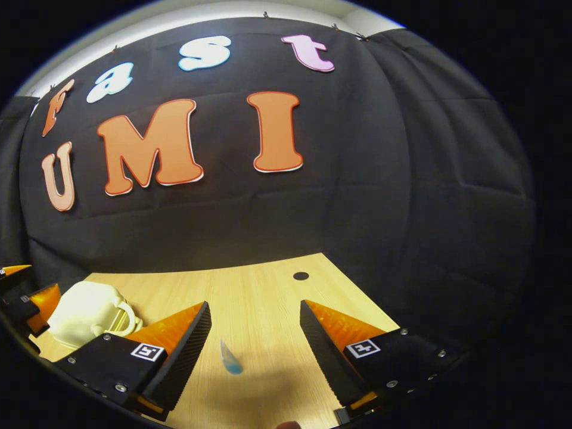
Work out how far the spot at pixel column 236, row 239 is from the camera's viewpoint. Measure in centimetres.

62.9

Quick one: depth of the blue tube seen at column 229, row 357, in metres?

0.271

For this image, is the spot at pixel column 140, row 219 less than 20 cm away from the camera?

No.

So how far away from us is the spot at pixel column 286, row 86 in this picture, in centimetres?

50.0

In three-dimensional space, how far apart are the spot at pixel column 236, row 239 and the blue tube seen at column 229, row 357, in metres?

0.432

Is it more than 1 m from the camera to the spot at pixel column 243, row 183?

No.

